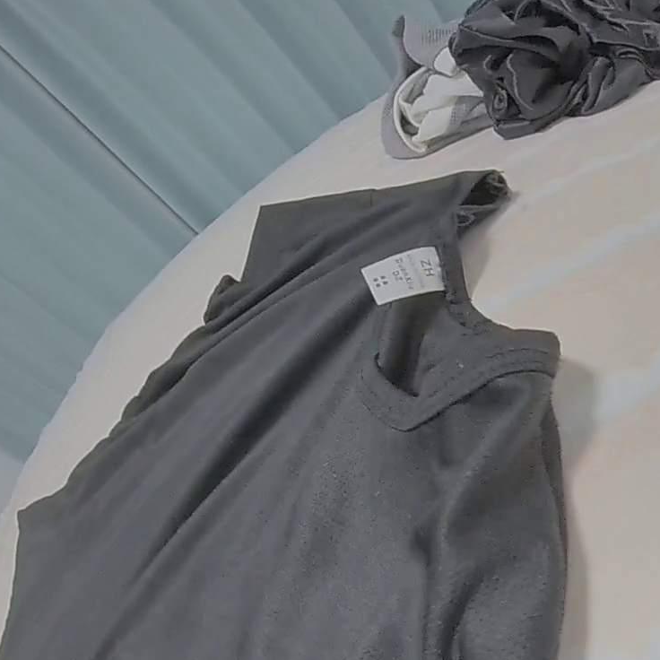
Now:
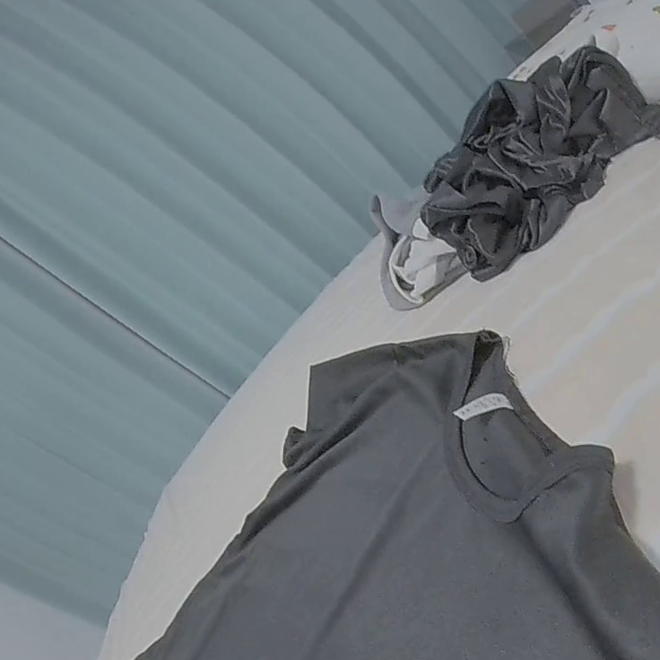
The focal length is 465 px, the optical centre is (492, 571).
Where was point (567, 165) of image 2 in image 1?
[655, 32]
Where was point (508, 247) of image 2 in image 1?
[552, 103]
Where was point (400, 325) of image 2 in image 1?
[388, 174]
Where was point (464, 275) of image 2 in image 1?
[486, 129]
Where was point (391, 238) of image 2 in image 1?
[408, 69]
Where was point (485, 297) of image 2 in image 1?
[505, 156]
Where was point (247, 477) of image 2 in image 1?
[176, 326]
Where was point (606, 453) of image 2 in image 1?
moved
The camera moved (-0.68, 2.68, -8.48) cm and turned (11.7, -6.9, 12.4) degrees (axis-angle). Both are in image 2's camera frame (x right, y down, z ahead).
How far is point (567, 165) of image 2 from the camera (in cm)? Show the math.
Same point in image 1: (655, 32)
Lens distortion: too large to triangulate
Depth by eye ≈ 34.9 cm
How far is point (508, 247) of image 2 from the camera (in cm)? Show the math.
Same point in image 1: (552, 103)
Lens distortion: too large to triangulate
Depth by eye ≈ 36.1 cm
